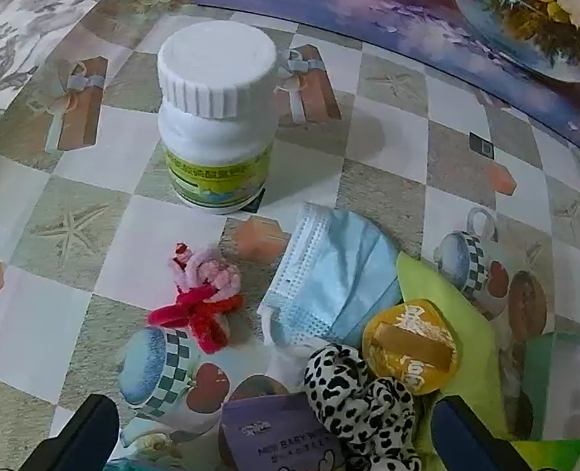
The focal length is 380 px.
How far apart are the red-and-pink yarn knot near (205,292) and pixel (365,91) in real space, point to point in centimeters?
21.1 cm.

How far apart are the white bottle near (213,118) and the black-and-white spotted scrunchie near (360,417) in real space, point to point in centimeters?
14.5 cm.

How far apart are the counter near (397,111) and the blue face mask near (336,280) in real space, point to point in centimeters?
16.8 cm.

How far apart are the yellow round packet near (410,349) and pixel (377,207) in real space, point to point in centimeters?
10.2 cm.

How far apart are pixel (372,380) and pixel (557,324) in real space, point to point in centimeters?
18.2 cm.

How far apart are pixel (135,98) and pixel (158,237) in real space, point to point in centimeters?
12.1 cm.

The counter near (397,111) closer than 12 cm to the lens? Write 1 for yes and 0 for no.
0

